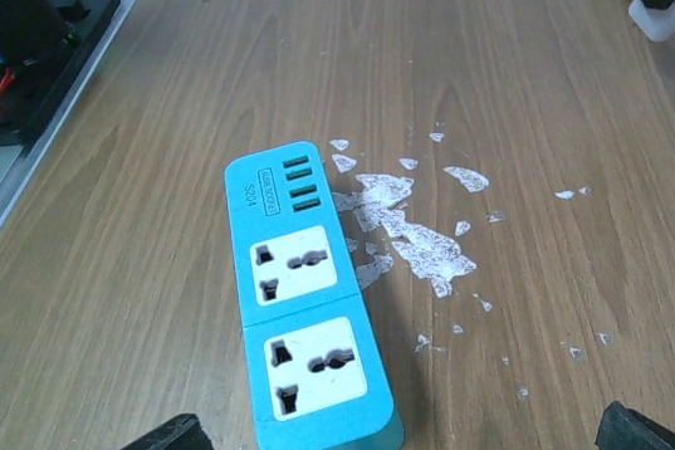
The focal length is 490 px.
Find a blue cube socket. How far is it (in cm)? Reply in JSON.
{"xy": [322, 401], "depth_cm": 17.2}
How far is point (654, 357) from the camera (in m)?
0.202
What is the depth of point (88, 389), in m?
0.217
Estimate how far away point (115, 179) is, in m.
0.298
